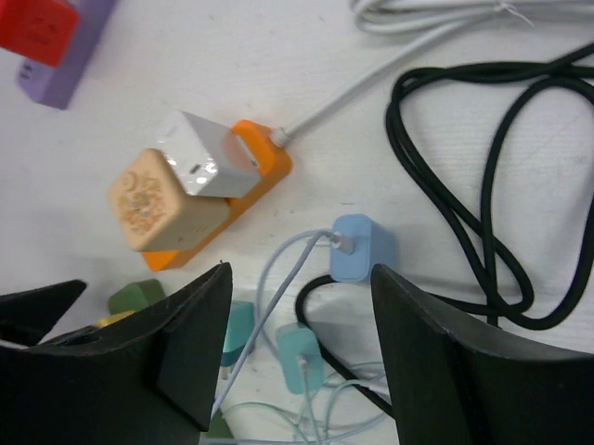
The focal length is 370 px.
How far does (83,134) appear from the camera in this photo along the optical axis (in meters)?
0.397

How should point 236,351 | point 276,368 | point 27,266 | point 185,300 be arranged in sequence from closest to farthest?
1. point 185,300
2. point 236,351
3. point 276,368
4. point 27,266

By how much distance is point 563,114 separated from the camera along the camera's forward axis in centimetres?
22.5

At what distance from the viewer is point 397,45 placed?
0.261 metres

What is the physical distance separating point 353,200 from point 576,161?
0.145m

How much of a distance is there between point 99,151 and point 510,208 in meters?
0.392

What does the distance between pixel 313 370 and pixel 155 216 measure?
0.148 meters

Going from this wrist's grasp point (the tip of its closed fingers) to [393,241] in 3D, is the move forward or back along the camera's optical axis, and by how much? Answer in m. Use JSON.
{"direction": "forward", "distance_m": 0.114}

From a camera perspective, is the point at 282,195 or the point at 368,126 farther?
the point at 282,195

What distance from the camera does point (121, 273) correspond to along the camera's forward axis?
1.256 feet

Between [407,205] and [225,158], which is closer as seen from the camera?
[225,158]

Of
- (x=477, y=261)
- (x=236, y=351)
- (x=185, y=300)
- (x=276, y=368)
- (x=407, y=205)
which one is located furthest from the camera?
(x=276, y=368)

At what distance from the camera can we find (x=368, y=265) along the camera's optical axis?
21.8cm

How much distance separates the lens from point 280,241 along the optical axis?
0.307 metres

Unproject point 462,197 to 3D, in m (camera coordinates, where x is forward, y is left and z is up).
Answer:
(0.248, -0.108, 0.021)

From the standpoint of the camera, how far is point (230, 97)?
32.1cm

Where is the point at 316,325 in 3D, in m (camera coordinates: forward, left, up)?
(0.296, -0.010, -0.079)

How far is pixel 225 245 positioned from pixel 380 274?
0.220m

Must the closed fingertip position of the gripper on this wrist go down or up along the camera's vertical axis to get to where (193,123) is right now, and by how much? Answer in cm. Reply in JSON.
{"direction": "up", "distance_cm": 8.6}

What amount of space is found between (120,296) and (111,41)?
10.33 inches

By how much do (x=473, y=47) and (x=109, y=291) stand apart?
1.327 ft

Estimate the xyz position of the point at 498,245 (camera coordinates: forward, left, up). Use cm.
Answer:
(23.7, -12.7, -1.1)

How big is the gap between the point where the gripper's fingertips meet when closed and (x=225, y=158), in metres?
0.124

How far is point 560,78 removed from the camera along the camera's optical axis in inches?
8.63

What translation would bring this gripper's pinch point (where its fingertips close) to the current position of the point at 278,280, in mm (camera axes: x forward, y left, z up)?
(160, 20, -26)

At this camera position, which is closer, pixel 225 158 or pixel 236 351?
pixel 225 158

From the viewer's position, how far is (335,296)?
28.9 centimetres
